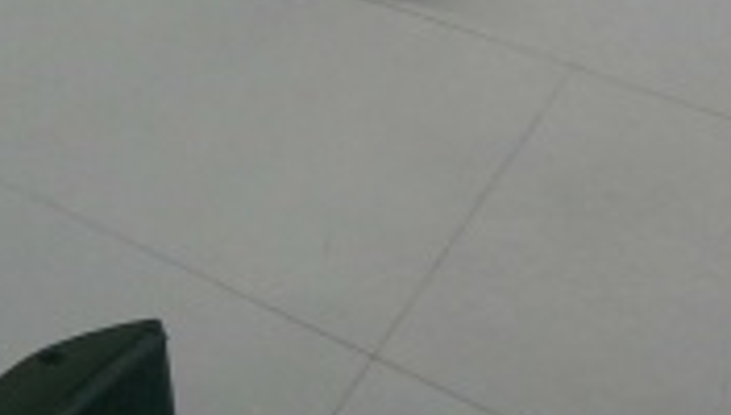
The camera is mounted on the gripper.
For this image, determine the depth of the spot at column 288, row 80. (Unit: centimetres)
about 24.4 centimetres
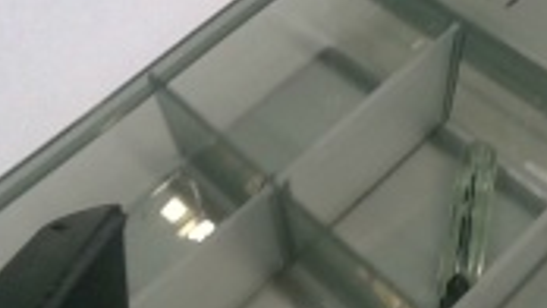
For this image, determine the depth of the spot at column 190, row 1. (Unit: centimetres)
about 24.9 centimetres
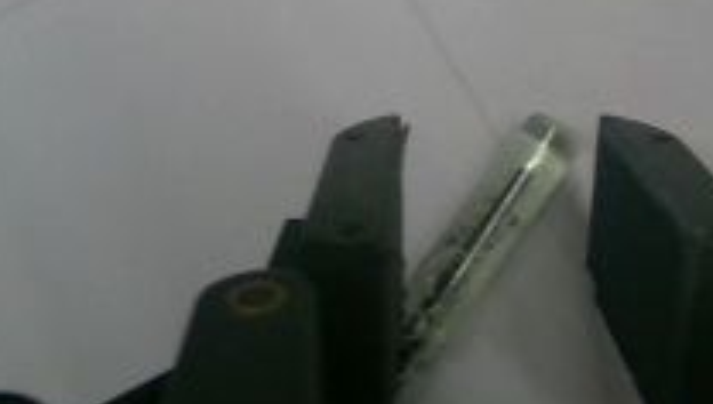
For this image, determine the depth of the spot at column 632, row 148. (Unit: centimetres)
about 8.5 centimetres
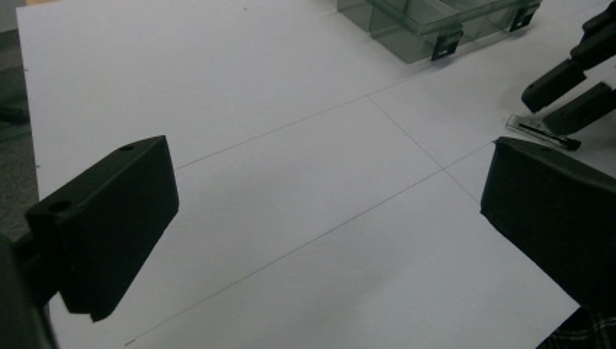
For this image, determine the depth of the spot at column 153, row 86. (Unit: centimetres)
about 27.0 centimetres
